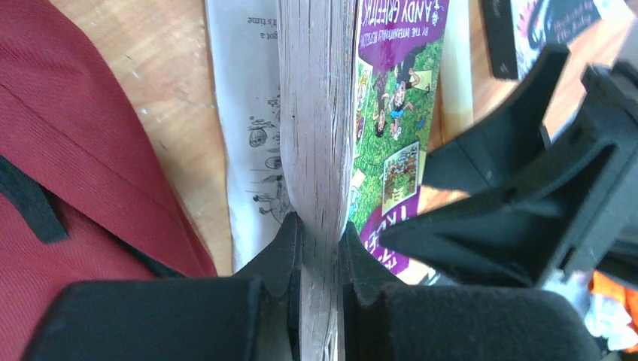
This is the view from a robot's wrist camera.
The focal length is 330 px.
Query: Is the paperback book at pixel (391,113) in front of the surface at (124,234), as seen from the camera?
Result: No.
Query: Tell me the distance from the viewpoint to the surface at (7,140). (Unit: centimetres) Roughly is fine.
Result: It's about 9 centimetres away.
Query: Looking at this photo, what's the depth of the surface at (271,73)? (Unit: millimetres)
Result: 164 millimetres.
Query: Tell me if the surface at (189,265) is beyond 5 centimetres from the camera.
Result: Yes.
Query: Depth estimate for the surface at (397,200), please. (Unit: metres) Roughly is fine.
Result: Roughly 0.21 metres.
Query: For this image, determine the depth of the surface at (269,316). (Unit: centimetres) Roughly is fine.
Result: 4 centimetres from the camera.
